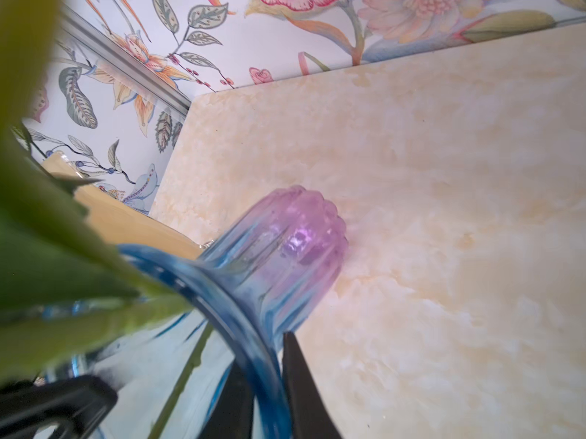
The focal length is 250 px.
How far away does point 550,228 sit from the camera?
19.9cm

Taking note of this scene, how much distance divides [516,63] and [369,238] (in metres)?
0.19

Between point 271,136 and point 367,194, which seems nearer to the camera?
point 367,194

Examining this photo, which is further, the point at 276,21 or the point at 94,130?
the point at 94,130

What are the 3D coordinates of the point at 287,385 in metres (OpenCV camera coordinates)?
(-0.002, 0.045, 0.073)

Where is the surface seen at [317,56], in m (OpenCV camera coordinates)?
(0.032, -0.211, 0.338)

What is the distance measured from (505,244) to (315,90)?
10.77 inches

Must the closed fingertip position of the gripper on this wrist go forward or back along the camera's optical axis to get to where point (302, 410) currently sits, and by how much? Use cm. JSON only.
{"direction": "back", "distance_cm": 3.3}

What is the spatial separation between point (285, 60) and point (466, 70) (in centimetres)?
22.7

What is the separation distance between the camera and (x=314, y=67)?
1.178ft

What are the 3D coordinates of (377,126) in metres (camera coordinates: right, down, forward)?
(0.095, -0.101, 0.290)

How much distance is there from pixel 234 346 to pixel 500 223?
233 mm

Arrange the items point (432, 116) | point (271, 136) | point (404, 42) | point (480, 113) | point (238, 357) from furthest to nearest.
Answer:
point (271, 136), point (404, 42), point (432, 116), point (480, 113), point (238, 357)

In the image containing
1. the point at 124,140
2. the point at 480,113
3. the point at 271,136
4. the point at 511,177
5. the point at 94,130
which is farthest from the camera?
the point at 124,140

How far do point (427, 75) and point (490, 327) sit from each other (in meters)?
0.23

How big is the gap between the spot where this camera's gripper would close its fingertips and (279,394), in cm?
2.1

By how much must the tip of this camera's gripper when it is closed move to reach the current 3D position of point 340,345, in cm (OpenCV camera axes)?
(5.5, 6.8, 15.5)

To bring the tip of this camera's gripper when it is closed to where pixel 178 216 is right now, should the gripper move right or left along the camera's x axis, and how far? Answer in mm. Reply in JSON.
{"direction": "left", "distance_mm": 217}

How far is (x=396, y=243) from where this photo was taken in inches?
9.78

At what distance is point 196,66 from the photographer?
437mm

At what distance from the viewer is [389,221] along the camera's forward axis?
25.7 centimetres

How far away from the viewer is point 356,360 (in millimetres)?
241

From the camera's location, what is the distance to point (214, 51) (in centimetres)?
38.5

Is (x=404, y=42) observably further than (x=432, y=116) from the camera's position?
Yes

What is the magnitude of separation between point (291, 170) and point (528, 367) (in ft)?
0.89

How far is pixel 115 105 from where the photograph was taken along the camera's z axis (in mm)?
473

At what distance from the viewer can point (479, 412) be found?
194mm
